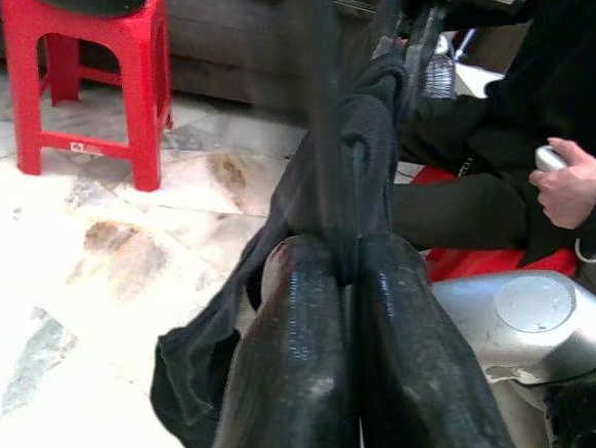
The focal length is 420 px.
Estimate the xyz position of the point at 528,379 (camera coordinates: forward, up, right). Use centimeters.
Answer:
(29.7, -11.5, 17.0)

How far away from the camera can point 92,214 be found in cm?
96.3

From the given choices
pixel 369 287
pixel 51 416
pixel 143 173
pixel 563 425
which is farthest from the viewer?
pixel 143 173

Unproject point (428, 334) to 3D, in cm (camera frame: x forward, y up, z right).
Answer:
(6.0, -1.6, 1.9)

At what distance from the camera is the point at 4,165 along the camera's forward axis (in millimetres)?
968

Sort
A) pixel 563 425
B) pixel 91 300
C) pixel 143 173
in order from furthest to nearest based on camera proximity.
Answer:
pixel 143 173 > pixel 91 300 > pixel 563 425

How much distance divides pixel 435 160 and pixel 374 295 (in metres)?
0.78

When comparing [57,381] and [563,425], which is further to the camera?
[57,381]

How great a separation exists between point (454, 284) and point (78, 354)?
0.71m

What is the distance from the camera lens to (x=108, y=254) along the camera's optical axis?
91.5 centimetres

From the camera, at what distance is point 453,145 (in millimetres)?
754

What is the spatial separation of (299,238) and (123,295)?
0.88 meters

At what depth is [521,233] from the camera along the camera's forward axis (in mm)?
651

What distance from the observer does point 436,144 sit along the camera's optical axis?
77.9 cm

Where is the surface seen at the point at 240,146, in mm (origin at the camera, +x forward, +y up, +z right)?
(1294, 242, -182)

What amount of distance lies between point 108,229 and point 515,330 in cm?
89.2

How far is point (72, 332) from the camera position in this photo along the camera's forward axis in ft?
2.60

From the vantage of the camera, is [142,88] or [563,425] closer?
[563,425]

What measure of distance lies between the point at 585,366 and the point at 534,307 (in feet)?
0.16

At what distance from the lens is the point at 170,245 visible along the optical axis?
98.5 centimetres

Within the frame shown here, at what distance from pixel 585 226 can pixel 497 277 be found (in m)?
0.24

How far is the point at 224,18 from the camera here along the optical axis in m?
1.11

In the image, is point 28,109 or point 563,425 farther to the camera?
point 28,109
